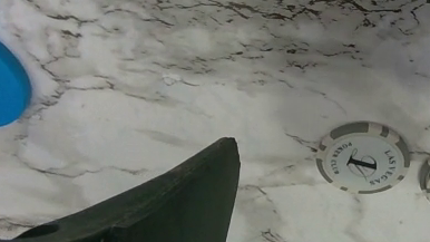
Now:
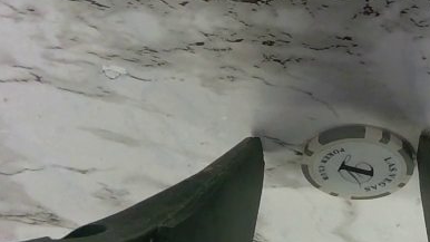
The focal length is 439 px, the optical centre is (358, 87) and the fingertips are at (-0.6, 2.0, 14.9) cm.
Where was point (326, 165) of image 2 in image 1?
[336, 159]
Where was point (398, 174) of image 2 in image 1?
[397, 167]
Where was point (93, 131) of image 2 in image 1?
[147, 132]
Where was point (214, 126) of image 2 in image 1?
[245, 125]
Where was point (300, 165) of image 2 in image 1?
[315, 161]
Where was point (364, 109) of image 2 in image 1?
[367, 107]
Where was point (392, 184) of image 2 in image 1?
[393, 177]
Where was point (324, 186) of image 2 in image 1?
[336, 181]
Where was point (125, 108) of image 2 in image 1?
[175, 111]
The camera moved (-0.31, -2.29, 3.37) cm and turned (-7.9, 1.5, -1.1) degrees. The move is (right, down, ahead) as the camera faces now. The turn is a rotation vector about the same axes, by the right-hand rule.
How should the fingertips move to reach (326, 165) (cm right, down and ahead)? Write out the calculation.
In image 1: (336, 159)
Lens distortion: small
Corrected for the turn = (336, 159) rotated by (7.9, -1.5, 1.1) degrees = (324, 97)
Parallax in y = 97 - 165 = -68 px
Pixels from centre = 97 - 87 = 10 px
Depth = (focal length · move down - pixels from centre · move ahead) / parallax = (439 · (-2.29) - 10 · 3.37) / (-68) = (-1005.31 - 33.7) / (-68) = -1039.01 / (-68) = 15.3 cm
Right of the camera = (x - centre x) · depth / focal length = (326 - 358) · 15.3 / 439 = -1.1 cm
Down from the camera = (y - centre y) · depth / focal length = (165 - 87) · 15.3 / 439 = 2.7 cm
Offset = (right, down, depth) - fingertips = (-1.1, 2.7, 15.3) - (-0.6, 2.0, 14.9) = (-0.5, 0.7, 0.4) cm
Would closing now pinch that exact spot? yes
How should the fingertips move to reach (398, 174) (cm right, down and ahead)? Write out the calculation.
In image 1: (397, 167)
Lens distortion: small
Corrected for the turn = (397, 167) rotated by (7.9, -1.5, 1.1) degrees = (384, 106)
Parallax in y = 106 - 174 = -68 px
Pixels from centre = 106 - 87 = 19 px
Depth = (focal length · move down - pixels from centre · move ahead) / parallax = (439 · (-2.29) - 19 · 3.37) / (-68) = (-1005.31 - 64.03) / (-68) = -1069.34 / (-68) = 15.7 cm
Right of the camera = (x - centre x) · depth / focal length = (398 - 358) · 15.7 / 439 = 1.4 cm
Down from the camera = (y - centre y) · depth / focal length = (174 - 87) · 15.7 / 439 = 3.1 cm
Offset = (right, down, depth) - fingertips = (1.4, 3.1, 15.7) - (-0.6, 2.0, 14.9) = (2.0, 1.1, 0.8) cm
Would closing now pinch that exact spot? maybe
